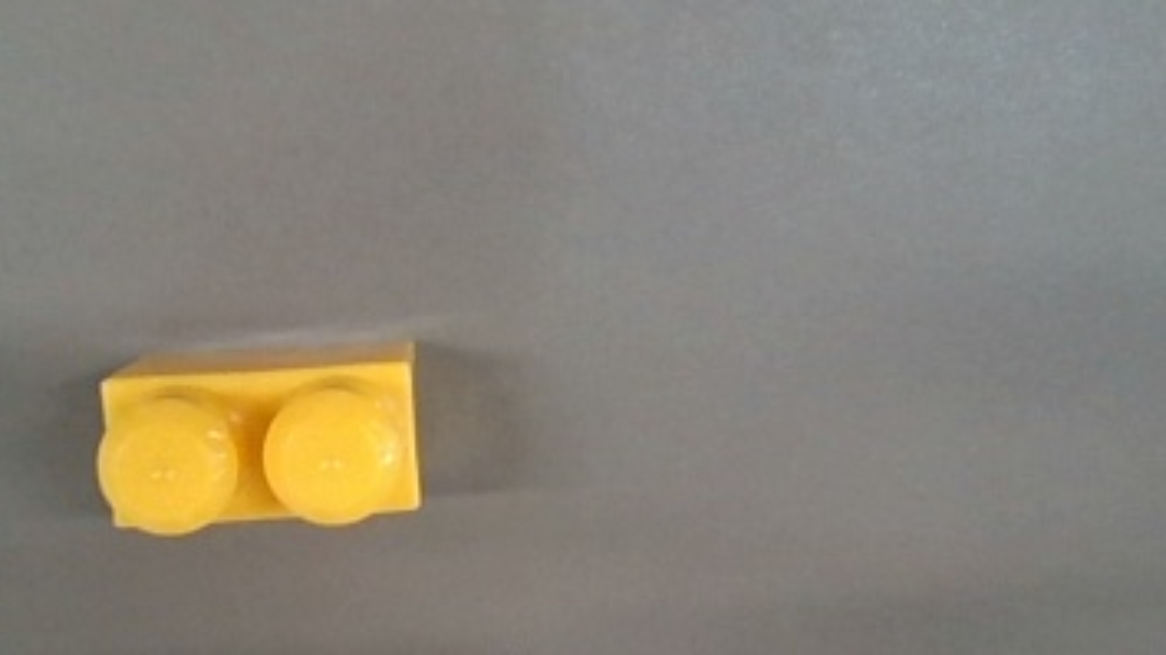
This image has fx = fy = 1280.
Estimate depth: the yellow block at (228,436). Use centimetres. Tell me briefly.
From where the picture was taken, the yellow block at (228,436) is about 24.4 centimetres away.
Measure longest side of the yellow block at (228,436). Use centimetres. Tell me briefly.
The length of the yellow block at (228,436) is about 6.0 centimetres.
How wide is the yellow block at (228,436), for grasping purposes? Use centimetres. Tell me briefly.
To grasp the yellow block at (228,436), the gripper must open about 3.4 centimetres.
